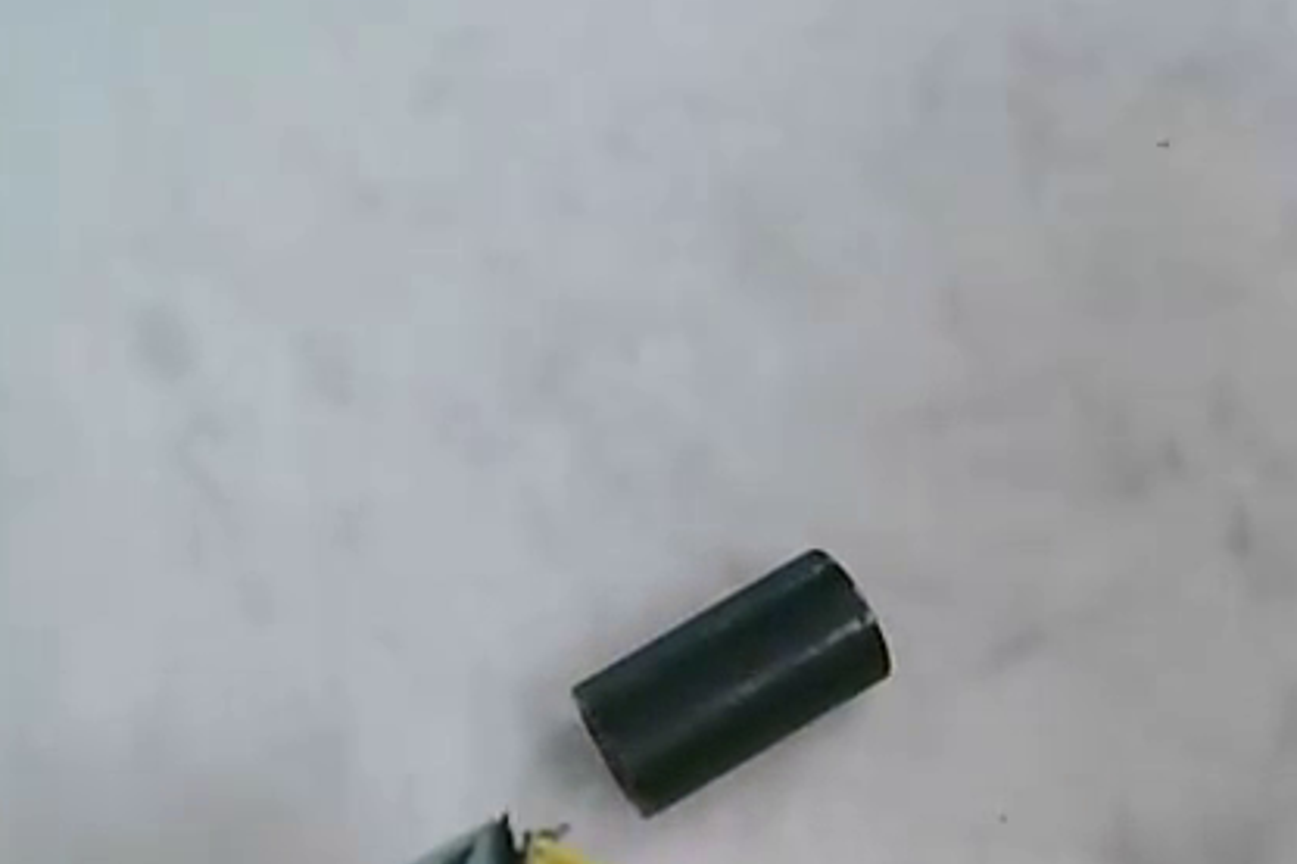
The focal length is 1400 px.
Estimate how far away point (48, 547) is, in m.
0.19
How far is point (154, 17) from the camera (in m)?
0.22
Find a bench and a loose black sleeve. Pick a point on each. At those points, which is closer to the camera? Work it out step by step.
Bench: pixel (82, 344), depth ≈ 20.0 cm
Loose black sleeve: pixel (734, 681), depth ≈ 16.7 cm
Comparison: 16.7 < 20.0
Closer: loose black sleeve
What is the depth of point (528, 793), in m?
0.18
